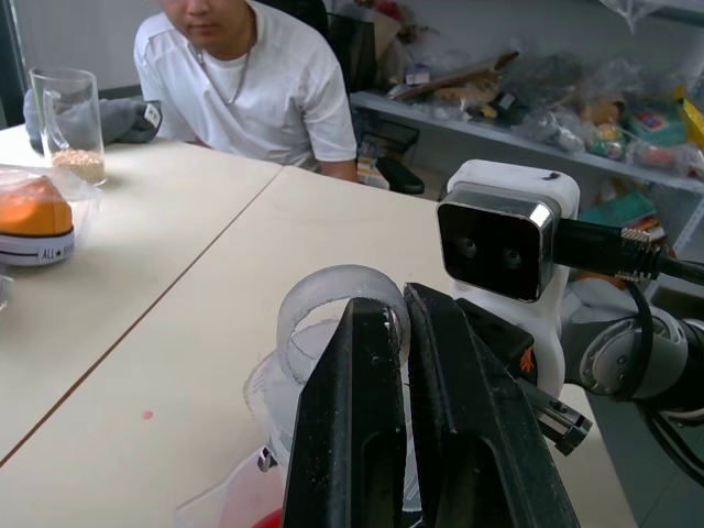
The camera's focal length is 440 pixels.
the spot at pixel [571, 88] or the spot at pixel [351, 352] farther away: The spot at pixel [571, 88].
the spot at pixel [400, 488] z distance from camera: 2.4 inches.
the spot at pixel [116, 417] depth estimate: 10.1 inches.
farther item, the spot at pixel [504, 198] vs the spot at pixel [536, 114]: The spot at pixel [536, 114].
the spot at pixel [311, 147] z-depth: 37.6 inches.
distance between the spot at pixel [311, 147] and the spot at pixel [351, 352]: 36.8 inches.
